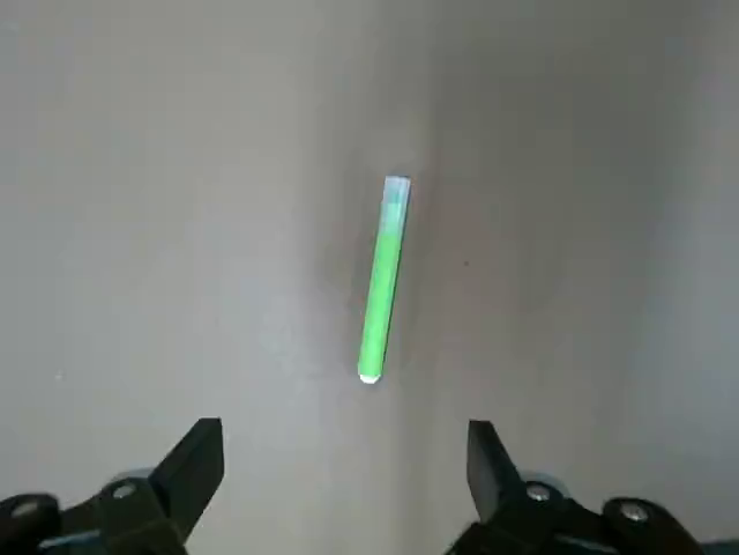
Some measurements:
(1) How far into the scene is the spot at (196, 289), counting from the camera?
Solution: approximately 291 mm
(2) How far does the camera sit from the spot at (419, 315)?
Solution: approximately 290 mm
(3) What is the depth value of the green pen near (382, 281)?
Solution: approximately 279 mm
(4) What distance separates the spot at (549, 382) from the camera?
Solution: approximately 296 mm
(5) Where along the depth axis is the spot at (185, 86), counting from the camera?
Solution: approximately 266 mm
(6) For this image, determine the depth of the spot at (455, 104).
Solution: approximately 262 mm
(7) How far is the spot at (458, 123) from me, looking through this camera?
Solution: approximately 265 mm
